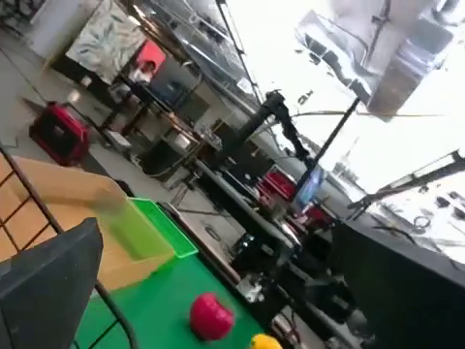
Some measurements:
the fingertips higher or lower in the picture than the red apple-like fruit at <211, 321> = higher
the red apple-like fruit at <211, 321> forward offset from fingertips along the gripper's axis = 272 mm
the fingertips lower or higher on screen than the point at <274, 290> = higher
